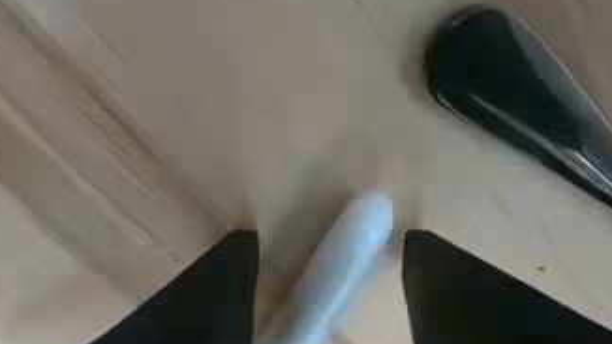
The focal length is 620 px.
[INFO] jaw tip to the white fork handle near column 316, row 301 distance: 0.9 centimeters.
